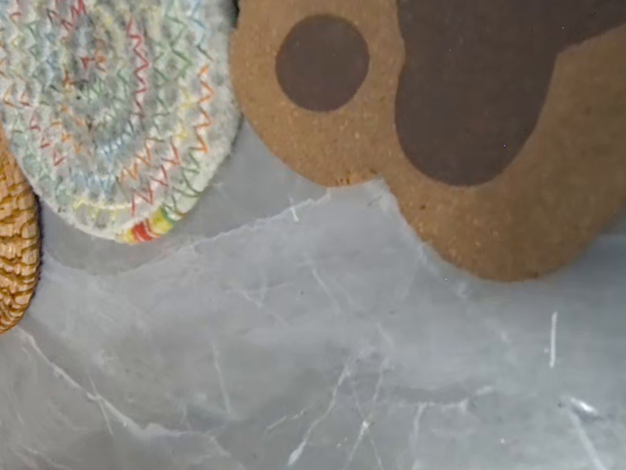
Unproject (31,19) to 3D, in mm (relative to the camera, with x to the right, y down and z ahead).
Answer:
(-85, -63, 185)

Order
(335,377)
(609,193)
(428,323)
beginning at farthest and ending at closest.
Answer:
(335,377) > (428,323) > (609,193)

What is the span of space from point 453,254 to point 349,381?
1.96 inches

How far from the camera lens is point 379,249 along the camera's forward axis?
0.135 m

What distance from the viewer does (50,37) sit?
182 mm

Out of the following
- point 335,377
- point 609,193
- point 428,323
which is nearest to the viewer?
point 609,193

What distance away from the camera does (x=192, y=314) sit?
0.593 feet

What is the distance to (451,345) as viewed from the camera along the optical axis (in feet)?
0.421

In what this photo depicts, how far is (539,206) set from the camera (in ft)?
0.340

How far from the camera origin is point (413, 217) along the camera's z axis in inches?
4.76

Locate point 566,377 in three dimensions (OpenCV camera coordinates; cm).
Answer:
(5.5, 2.8, 11.3)

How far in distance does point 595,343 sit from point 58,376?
0.671ft

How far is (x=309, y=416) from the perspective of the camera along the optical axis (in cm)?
16.0

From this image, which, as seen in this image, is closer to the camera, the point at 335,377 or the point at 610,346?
the point at 610,346

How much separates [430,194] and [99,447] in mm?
175

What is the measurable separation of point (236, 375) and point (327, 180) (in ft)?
0.232

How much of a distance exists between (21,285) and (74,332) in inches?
1.01

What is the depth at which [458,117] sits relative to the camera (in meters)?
0.110

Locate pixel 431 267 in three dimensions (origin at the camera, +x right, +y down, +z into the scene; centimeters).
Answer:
(2.8, 0.7, 12.8)

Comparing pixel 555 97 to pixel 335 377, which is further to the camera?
pixel 335 377

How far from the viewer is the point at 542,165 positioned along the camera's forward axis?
0.335 feet

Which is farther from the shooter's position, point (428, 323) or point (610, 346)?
point (428, 323)

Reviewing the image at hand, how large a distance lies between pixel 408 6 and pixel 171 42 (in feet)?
0.228
